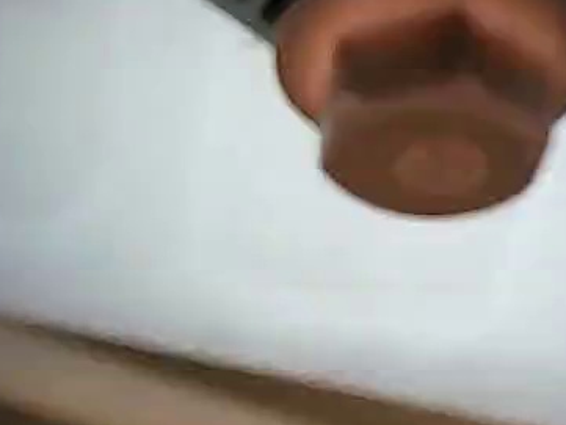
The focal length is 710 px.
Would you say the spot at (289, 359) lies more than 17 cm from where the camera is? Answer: Yes.
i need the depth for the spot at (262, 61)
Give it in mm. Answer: 261 mm.
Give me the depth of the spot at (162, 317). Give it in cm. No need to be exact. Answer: 25 cm.
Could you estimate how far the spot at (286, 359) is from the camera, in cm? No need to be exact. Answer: 26 cm.
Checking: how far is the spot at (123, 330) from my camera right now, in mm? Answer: 245 mm.
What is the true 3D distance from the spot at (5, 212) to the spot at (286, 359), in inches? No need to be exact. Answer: 4 in.
